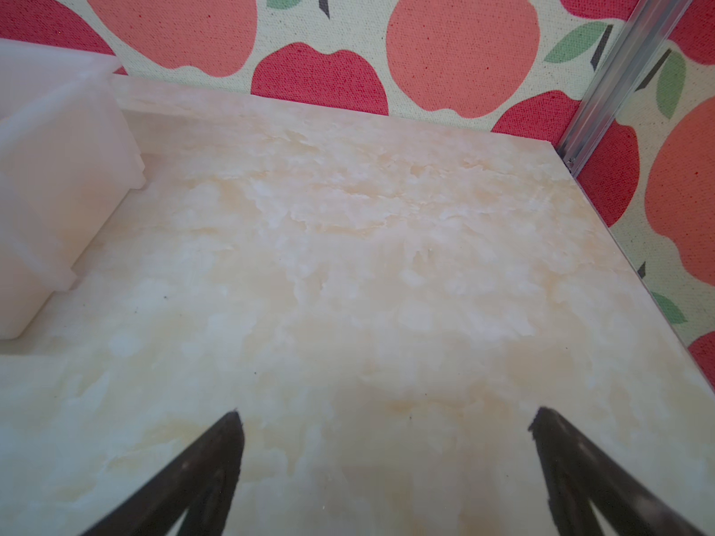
From where the picture was taken, the outer container wall located at (34,186) is about 6.7 inches away.
The spot at (502,148) has a depth from the camera of 14.0 inches.
The nearer to the camera, of the spot at (601,70) and the spot at (389,326), is the spot at (389,326).
Comparing the spot at (337,65) with the spot at (363,157), the nearer to the camera is the spot at (363,157).
The spot at (633,22) and the outer container wall located at (34,186) are 21.4 inches apart.
